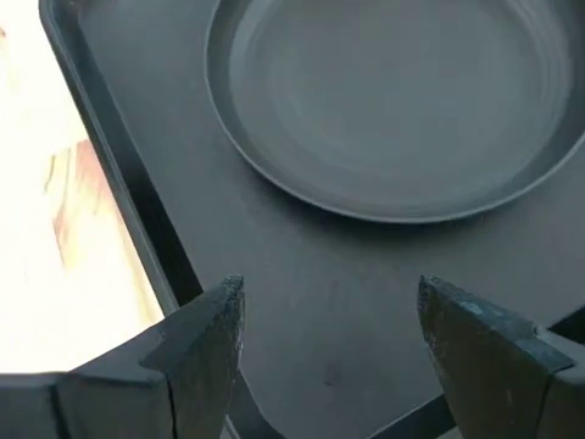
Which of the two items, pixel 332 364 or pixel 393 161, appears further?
pixel 393 161

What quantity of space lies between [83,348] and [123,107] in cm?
17.4

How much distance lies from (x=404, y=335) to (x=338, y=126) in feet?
0.474

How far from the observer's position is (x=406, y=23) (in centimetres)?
30.0

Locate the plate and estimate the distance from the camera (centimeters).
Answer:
(407, 104), 27.9 centimeters

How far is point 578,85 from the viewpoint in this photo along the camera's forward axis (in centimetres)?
24.1

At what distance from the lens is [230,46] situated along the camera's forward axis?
0.916 ft

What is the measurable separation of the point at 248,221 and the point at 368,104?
0.392 ft

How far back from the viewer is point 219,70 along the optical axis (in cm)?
27.0

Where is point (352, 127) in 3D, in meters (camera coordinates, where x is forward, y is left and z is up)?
(0.275, -0.042, 0.064)

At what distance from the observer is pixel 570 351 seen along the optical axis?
0.210 feet

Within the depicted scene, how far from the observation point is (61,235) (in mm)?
275

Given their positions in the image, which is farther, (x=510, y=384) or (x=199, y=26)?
(x=199, y=26)

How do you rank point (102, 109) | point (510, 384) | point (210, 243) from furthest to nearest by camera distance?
point (102, 109) > point (210, 243) > point (510, 384)

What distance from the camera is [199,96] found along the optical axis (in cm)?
29.8

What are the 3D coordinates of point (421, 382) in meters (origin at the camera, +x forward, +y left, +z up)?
(0.218, -0.072, -0.091)

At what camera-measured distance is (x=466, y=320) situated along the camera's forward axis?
0.265 ft

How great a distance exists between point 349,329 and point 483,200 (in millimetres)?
109
